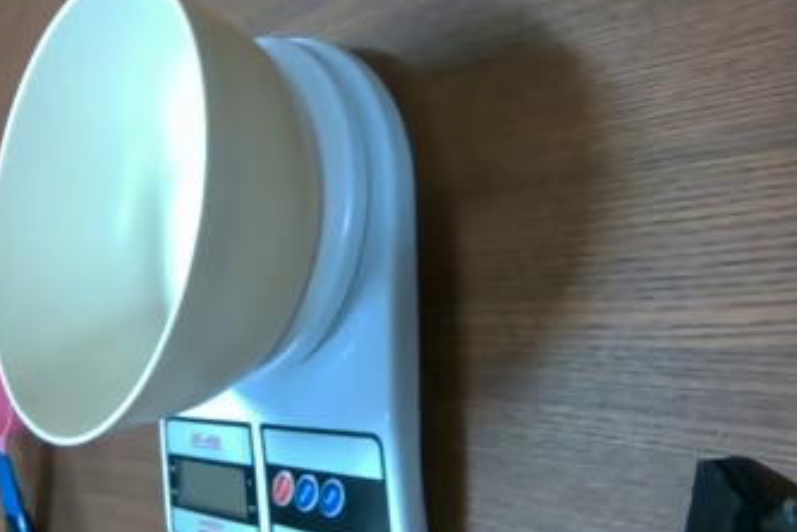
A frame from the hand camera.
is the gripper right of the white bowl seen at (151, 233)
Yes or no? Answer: yes
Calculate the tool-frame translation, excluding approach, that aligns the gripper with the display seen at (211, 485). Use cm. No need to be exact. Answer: left by 6 centimetres, then down by 17 centimetres
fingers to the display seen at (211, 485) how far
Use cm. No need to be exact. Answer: about 26 centimetres
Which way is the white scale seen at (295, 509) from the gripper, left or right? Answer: left
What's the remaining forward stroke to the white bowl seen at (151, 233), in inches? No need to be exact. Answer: about 9 inches
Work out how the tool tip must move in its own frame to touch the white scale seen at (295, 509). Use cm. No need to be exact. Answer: left by 2 centimetres, then down by 15 centimetres, then forward by 15 centimetres
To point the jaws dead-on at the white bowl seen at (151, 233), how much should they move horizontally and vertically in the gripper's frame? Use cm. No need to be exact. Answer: left by 9 centimetres, then down by 8 centimetres
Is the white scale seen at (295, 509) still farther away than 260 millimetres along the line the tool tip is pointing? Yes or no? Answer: no
